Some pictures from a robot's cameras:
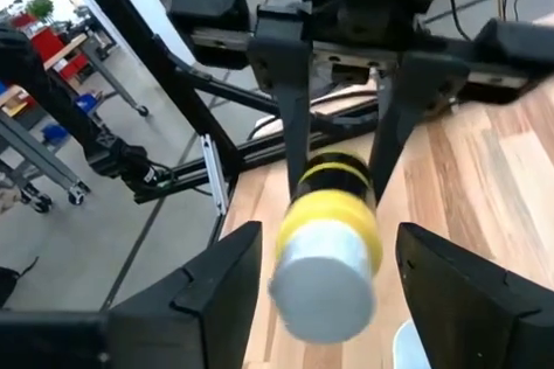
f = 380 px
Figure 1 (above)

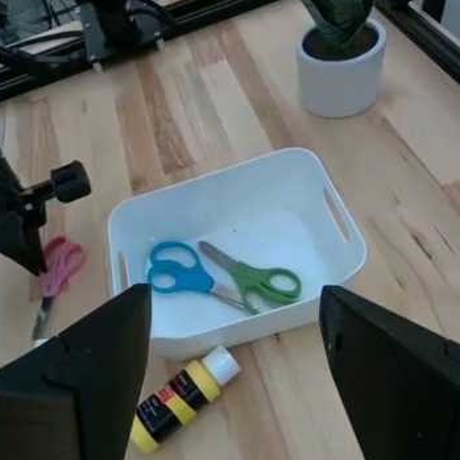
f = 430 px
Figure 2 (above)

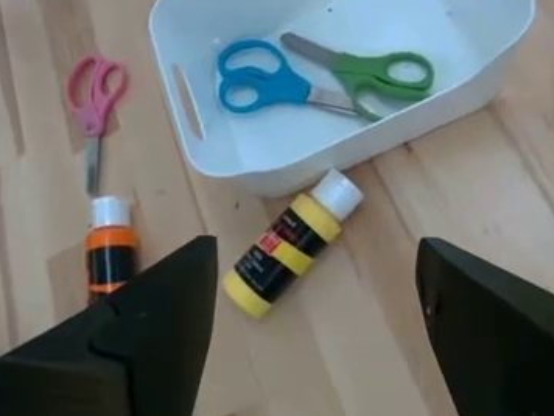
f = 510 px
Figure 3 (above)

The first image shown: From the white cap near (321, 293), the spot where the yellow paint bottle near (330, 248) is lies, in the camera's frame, 0.002 meters right, 0.011 meters up and 0.001 meters back.
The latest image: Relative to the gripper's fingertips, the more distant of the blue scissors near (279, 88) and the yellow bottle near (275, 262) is the blue scissors.
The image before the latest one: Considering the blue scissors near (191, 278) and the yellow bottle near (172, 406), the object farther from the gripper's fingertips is the blue scissors.
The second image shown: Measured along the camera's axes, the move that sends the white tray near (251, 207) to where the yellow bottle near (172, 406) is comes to 0.074 meters left, 0.159 meters down and 0.104 meters back.
